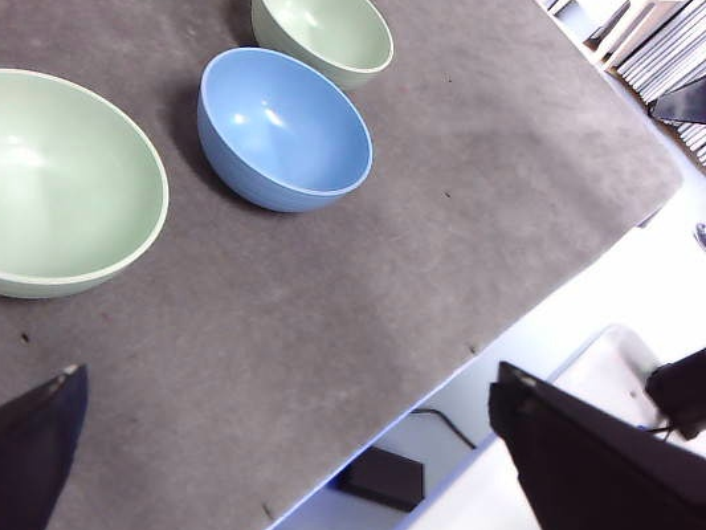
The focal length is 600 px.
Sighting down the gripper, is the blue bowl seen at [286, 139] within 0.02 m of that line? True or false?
True
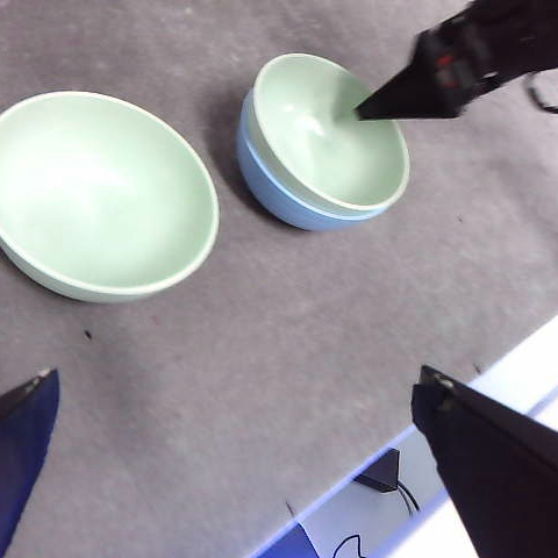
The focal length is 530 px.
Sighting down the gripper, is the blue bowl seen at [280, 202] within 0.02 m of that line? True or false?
False
